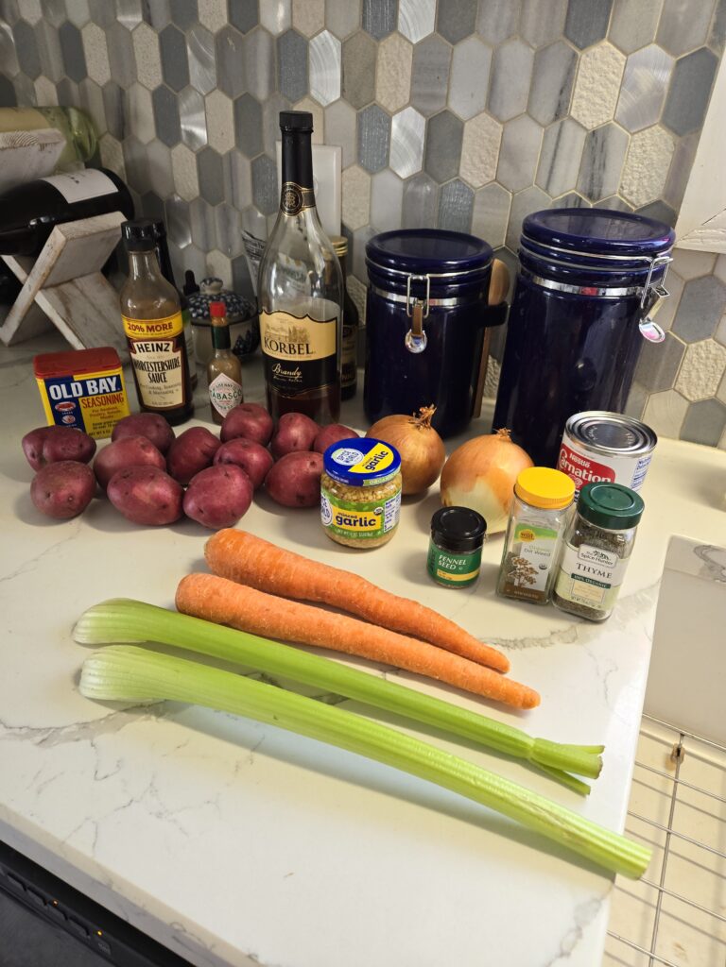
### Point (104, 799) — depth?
53.0 cm

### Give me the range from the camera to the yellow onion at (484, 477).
69.9 cm

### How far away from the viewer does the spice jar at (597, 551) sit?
60.8 cm

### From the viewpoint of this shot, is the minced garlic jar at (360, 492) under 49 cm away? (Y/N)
N

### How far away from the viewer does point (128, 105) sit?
94.1 cm

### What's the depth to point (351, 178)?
86.3 cm

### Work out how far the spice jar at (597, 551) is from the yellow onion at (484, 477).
12.1 cm

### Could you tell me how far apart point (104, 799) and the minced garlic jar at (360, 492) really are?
26.9 cm

